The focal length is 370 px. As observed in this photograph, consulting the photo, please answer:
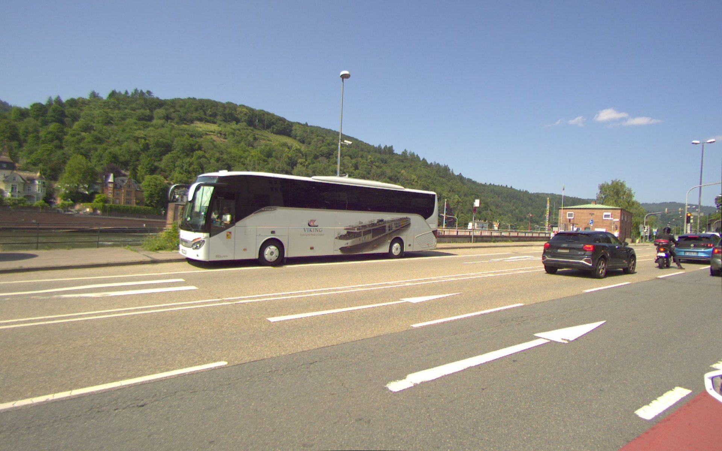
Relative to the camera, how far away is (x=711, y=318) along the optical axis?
249 inches

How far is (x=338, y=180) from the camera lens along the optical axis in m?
16.3

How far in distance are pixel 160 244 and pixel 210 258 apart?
336 cm

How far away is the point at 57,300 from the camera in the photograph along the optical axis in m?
6.92

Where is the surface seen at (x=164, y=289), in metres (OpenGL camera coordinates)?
(-4.42, -1.30, -8.20)

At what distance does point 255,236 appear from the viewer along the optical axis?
547 inches

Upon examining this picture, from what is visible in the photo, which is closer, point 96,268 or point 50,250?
point 96,268

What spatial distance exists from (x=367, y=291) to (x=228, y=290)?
122 inches

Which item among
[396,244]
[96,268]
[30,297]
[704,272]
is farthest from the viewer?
[396,244]

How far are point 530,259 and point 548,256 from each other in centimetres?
500

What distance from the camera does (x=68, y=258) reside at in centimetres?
1216

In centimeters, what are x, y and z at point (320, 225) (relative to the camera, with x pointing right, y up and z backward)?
(-185, 12, -1582)

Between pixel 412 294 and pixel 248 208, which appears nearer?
pixel 412 294

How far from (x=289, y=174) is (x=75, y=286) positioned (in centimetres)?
805

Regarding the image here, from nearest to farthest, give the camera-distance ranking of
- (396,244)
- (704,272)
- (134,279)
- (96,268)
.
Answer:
(134,279), (96,268), (704,272), (396,244)

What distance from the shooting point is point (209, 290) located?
825 centimetres

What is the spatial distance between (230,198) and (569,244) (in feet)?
38.3

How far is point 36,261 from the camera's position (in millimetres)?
11172

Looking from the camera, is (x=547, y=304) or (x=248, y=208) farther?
(x=248, y=208)

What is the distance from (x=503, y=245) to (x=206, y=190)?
2407 centimetres

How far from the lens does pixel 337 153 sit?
22539 mm

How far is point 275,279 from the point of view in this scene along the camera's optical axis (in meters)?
9.99

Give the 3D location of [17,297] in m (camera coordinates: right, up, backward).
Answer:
(-6.69, -1.28, -7.15)
